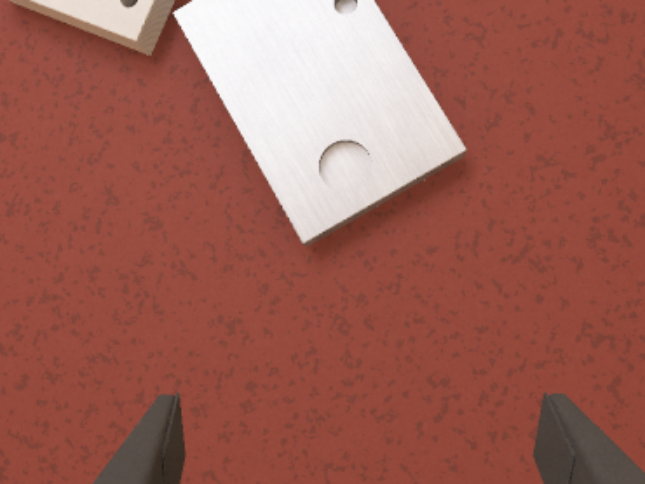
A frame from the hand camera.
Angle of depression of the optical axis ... 83 deg
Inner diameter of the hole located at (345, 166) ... 2.9 cm
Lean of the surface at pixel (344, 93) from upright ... 90 deg
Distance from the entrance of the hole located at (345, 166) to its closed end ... 0.6 cm
